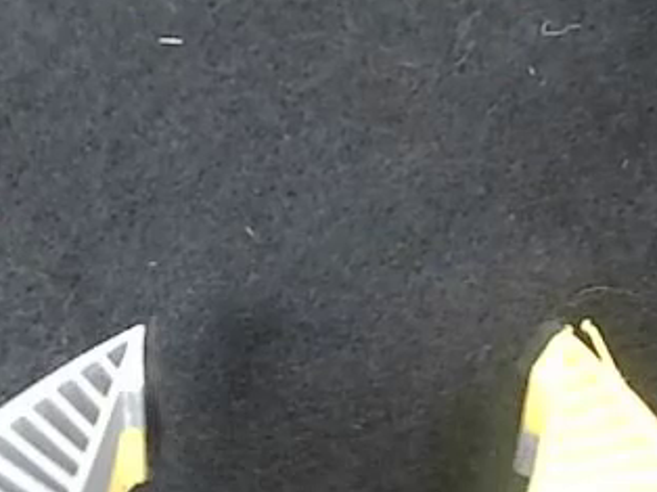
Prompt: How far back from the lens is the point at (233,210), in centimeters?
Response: ~14.1 cm

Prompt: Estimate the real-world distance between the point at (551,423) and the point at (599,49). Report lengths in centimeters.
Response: ~6.0 cm

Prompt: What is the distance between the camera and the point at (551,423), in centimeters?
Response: ~11.4 cm

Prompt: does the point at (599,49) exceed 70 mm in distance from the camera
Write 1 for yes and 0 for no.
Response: 1

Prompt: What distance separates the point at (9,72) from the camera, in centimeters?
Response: ~13.3 cm

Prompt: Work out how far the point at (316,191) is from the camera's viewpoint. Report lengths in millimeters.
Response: ~142 mm

